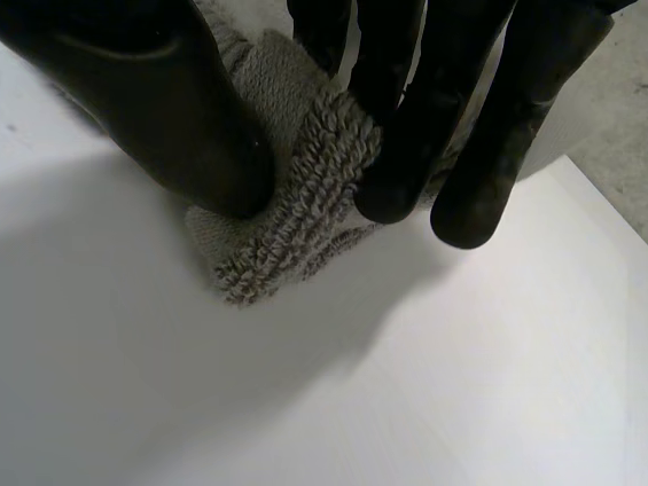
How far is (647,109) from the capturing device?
1.705 ft

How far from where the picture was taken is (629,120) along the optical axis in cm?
53.2

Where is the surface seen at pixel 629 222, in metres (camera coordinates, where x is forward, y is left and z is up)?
(0.565, -0.385, 0.025)

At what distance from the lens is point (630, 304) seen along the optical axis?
42.4 cm

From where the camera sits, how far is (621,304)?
412 mm

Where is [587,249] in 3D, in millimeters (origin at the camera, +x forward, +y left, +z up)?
(435, -256, -6)

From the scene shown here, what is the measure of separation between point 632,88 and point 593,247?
217 mm

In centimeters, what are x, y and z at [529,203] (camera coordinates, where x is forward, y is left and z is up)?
(41.7, -19.0, 3.7)

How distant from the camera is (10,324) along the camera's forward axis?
5.99 inches

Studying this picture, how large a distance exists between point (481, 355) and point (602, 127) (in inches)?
16.97

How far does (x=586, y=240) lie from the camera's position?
446 mm

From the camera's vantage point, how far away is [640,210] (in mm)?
555

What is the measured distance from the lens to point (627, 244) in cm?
51.8

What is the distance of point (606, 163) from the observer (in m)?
0.559

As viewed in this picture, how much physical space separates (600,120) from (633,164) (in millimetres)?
66
